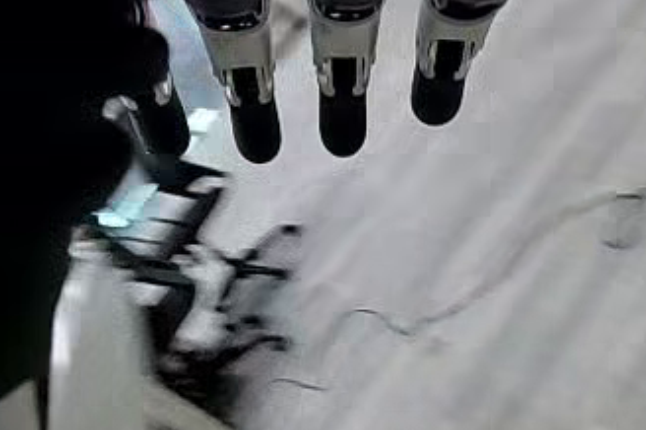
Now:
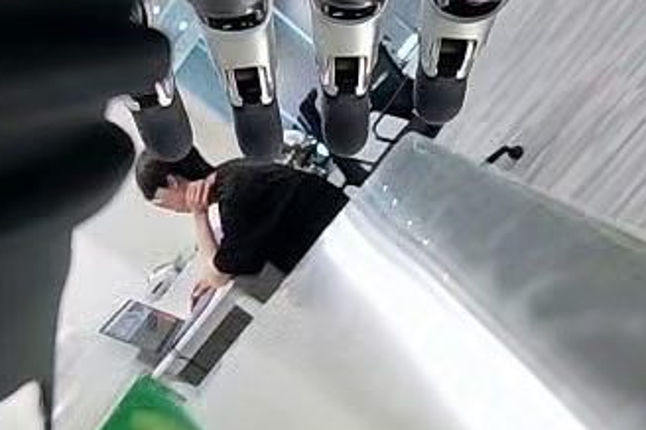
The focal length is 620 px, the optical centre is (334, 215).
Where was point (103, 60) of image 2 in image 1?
on the gripper
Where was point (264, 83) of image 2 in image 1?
on the gripper
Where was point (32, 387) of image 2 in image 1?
on the gripper
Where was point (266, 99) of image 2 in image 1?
on the gripper
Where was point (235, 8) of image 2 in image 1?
on the gripper
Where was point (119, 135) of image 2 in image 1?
on the gripper
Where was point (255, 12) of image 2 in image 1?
on the gripper
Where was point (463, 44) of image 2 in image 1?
on the gripper
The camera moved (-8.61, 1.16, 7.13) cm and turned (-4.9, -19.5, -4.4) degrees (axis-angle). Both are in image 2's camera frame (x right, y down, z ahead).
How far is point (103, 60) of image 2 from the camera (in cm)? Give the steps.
In image 1: it moves with the camera, so can't triangulate
Depth ≈ 5.7 cm
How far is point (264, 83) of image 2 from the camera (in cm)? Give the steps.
In image 1: it moves with the camera, so can't triangulate
Depth ≈ 18.1 cm
